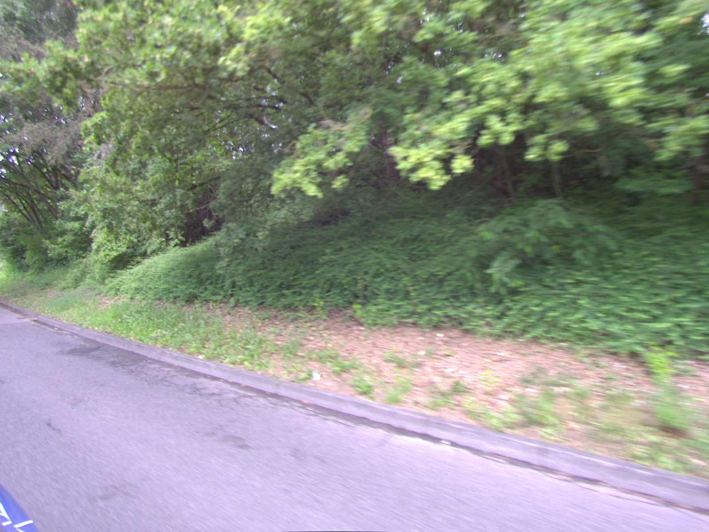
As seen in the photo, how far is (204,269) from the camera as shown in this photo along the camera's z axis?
9526 millimetres

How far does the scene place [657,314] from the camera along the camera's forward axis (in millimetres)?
4562

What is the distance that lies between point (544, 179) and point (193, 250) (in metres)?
9.66

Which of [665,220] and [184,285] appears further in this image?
[184,285]

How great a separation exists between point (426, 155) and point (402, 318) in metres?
2.58

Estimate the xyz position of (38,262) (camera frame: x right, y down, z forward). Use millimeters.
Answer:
(-16494, -183, 22494)

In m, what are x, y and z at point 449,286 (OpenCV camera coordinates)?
(1.30, 0.28, 6.15)

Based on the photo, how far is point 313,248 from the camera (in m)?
8.49

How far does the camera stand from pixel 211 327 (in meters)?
7.82

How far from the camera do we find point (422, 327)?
599cm

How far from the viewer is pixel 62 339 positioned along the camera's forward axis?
368 inches

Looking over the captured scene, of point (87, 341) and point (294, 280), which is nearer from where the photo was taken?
point (294, 280)

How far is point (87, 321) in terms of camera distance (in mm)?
10196

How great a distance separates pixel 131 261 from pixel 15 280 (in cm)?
1940

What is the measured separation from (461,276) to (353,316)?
1.75 meters

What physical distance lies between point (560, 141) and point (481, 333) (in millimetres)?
2395

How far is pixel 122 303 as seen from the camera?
11645 mm

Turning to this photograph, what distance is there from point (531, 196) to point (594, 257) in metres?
3.10

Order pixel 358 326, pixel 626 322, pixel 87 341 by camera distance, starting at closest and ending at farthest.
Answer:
pixel 626 322
pixel 358 326
pixel 87 341

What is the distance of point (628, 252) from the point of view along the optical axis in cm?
534

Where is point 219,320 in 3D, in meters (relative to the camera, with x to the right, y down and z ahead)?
(-2.34, 0.91, 7.54)

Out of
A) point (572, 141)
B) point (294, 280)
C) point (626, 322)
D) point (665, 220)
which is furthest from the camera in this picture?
point (294, 280)

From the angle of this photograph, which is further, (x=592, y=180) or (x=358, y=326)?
(x=592, y=180)
